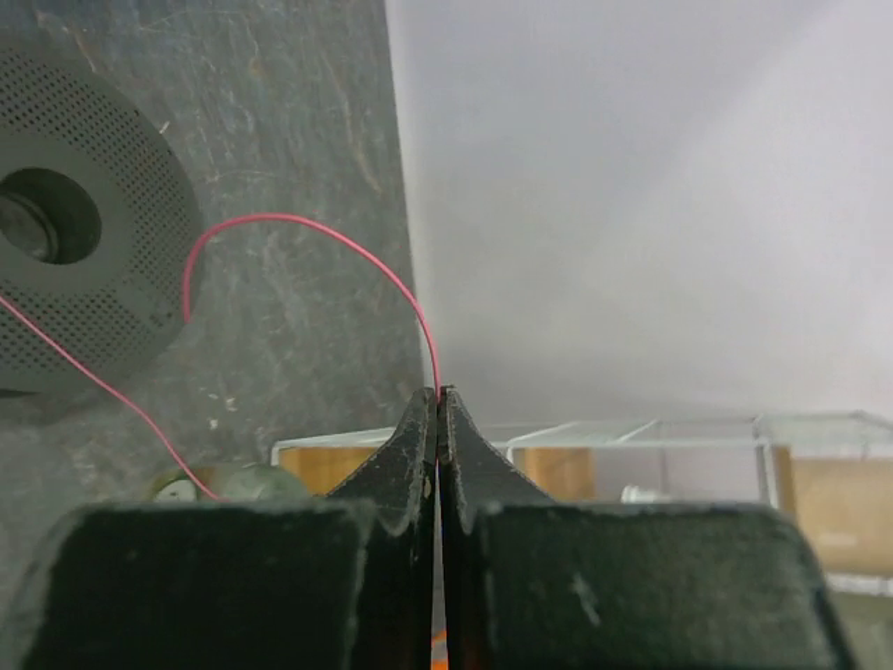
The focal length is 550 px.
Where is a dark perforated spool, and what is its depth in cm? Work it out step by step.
Pixel: (103, 296)
Opposite edges: (100, 80), (100, 373)
Size in pixels = 373 - 80 = 293 px
Physical size ≈ 18.4 cm
Distance from the camera = focal length · physical size / size in pixels = 550 · 18.4 / 293 = 34.5 cm
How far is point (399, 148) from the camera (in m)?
0.778
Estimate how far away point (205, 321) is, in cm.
46.5
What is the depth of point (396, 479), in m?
0.087
